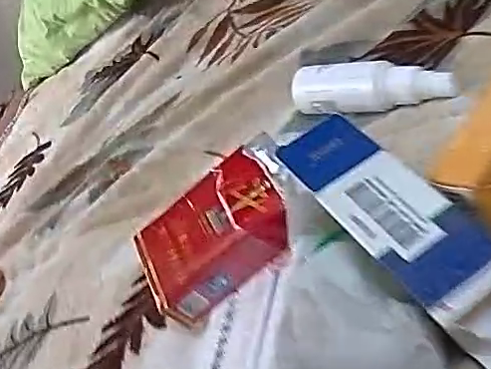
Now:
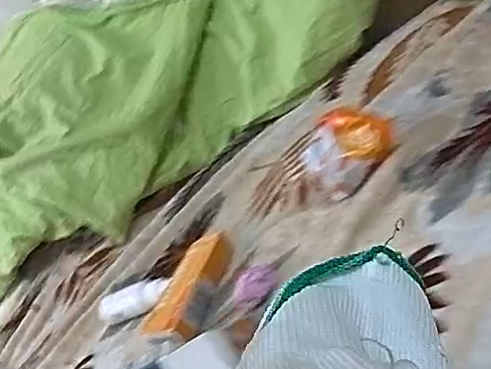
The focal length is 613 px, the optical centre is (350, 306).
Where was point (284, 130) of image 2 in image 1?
out of view
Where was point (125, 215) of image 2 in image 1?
out of view
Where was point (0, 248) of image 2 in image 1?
out of view
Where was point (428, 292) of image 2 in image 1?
out of view
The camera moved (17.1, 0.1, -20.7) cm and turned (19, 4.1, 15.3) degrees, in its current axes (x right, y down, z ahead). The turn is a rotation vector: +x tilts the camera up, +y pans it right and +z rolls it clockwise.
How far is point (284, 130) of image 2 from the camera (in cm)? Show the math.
Match in image 1: out of view, so can't triangulate
Depth by eye ≈ 67.4 cm
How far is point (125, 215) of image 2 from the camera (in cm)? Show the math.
Match in image 1: out of view, so can't triangulate
Depth by eye ≈ 73.7 cm
